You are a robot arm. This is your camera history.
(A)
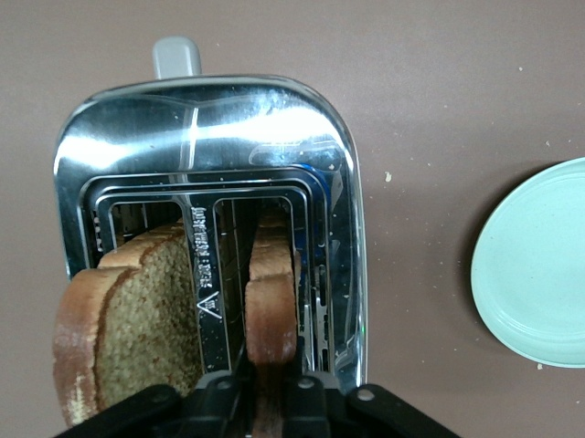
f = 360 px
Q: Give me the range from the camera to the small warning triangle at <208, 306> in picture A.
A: 177 millimeters
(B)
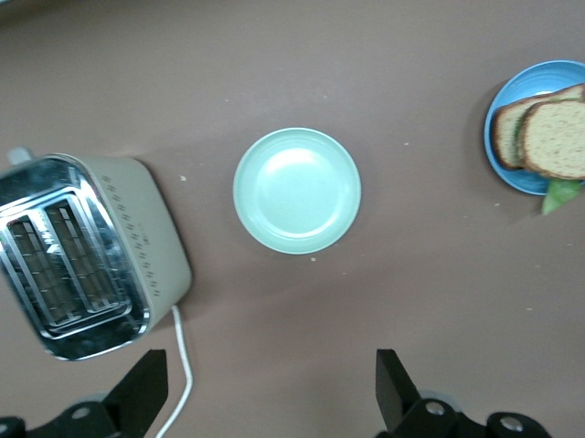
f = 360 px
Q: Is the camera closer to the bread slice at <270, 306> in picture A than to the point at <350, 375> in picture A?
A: yep
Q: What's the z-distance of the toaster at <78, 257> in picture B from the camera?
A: 432 millimeters
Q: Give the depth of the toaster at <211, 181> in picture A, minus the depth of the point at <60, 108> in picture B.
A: -412 millimeters
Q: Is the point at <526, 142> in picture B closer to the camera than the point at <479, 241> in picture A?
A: nope
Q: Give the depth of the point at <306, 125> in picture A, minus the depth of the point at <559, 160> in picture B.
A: -342 millimeters
